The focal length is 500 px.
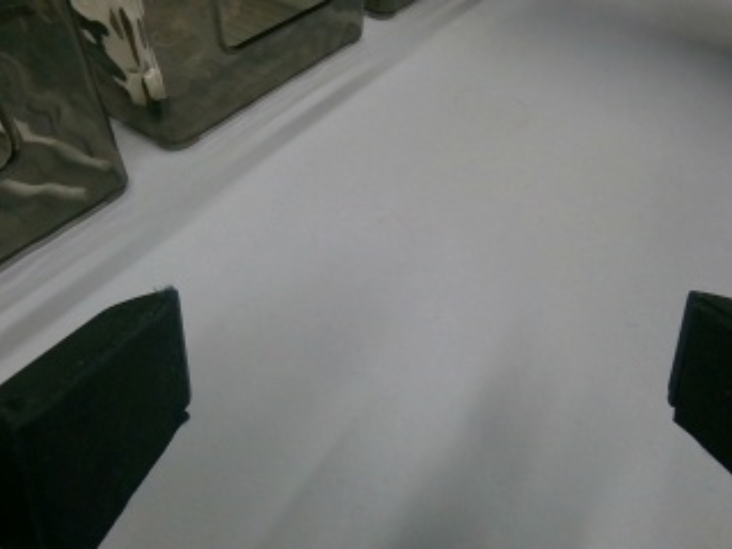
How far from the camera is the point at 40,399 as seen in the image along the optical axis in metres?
0.057

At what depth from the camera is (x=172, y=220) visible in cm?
19.1

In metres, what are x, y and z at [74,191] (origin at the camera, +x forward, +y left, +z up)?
(0.179, 0.104, 0.030)

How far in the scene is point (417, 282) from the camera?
0.591 feet

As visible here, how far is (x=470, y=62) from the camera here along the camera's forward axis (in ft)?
0.947

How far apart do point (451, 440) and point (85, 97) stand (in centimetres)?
16.0

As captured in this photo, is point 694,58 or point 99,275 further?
point 694,58

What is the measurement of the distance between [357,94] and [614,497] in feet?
0.691

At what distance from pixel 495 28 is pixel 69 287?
0.292m

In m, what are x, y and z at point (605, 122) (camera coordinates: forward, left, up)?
(0.260, -0.128, 0.082)

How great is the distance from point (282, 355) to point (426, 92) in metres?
0.173

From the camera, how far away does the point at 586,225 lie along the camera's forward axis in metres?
0.207

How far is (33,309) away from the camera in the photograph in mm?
161

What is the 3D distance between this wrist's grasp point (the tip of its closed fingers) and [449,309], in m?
0.063

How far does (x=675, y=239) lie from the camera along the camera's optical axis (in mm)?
206

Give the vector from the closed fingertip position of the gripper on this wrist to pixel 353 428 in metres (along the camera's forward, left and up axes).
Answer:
(0.031, 0.018, -0.038)

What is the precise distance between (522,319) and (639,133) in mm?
153

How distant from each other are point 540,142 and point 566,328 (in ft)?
0.366

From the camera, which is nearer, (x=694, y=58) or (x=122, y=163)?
(x=122, y=163)

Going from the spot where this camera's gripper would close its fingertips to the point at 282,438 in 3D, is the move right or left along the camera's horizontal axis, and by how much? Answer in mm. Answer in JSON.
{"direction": "left", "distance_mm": 38}

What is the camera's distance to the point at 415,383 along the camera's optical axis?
0.507 ft

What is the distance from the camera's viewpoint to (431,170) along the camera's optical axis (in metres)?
0.222

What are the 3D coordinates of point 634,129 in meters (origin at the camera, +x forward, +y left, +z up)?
(0.258, -0.144, 0.078)

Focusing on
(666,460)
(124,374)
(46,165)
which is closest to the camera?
(124,374)

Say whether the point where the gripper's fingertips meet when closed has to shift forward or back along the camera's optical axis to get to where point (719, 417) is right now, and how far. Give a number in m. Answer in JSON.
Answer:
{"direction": "back", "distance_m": 0.037}

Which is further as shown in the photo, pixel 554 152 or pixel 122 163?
pixel 554 152

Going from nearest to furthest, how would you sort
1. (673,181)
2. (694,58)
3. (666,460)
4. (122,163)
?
(666,460) < (122,163) < (673,181) < (694,58)
